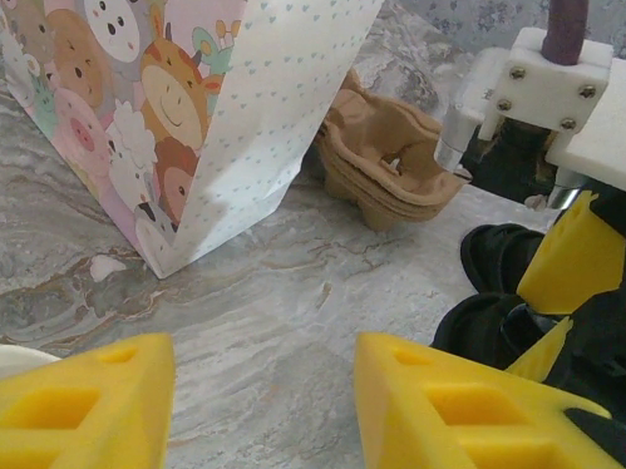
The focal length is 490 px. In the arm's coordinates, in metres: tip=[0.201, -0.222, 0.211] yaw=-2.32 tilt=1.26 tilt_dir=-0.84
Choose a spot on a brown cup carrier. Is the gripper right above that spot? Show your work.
Brown cup carrier: at (374, 142)
Spot straight below the gripper: below the picture
Error right in the picture ≈ 0.146 m
Error up in the picture ≈ 0.287 m
Picture right, in the arm's axes = (cos(yaw), sin(yaw)) = (cos(-2.32), sin(-2.32)) = (-0.681, -0.732)
Picture up, in the arm's axes = (-sin(yaw), cos(yaw)) = (0.732, -0.681)
Move = error right × picture right + error up × picture up = 0.146 × (-0.681, -0.732) + 0.287 × (0.732, -0.681) = (0.111, -0.302) m
Target = tip + move = (0.201, -0.222) + (0.111, -0.302) = (0.312, -0.524) m
Distance to move = √(0.111² + (-0.302)²) = 0.322 m
Lined up (within 0.02 m)? 0.322 ≥ 0.02, so no
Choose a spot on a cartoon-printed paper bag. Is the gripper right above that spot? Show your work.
Cartoon-printed paper bag: at (188, 14)
Spot straight below the gripper: below the picture
Error right in the picture ≈ -0.029 m
Error up in the picture ≈ 0.156 m
Picture right, in the arm's axes = (cos(yaw), sin(yaw)) = (cos(-2.32), sin(-2.32)) = (-0.681, -0.732)
Picture up, in the arm's axes = (-sin(yaw), cos(yaw)) = (0.732, -0.681)
Move = error right × picture right + error up × picture up = -0.029 × (-0.681, -0.732) + 0.156 × (0.732, -0.681) = (0.134, -0.085) m
Target = tip + move = (0.201, -0.222) + (0.134, -0.085) = (0.335, -0.307) m
Distance to move = √(0.134² + (-0.085)²) = 0.159 m
Lined up (within 0.02 m)? 0.159 ≥ 0.02, so no
